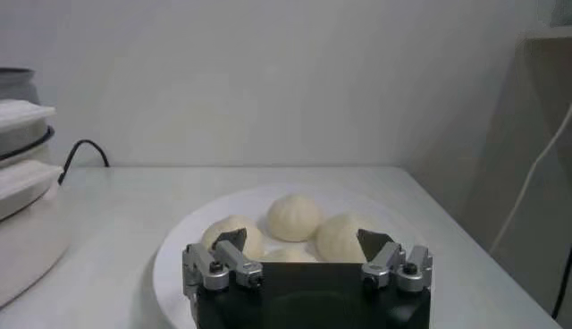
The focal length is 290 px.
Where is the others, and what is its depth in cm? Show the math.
Pixel: (295, 216)
Endpoints: (267, 218), (323, 218)
Size in the image = 323 - 267 = 56 px
Physical size ≈ 7.4 cm
Distance from the camera = focal length × physical size / size in the image = 290 × 7.4 / 56 = 38.3 cm
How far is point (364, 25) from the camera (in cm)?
52.2
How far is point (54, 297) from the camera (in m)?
0.312
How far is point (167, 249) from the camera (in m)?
0.350
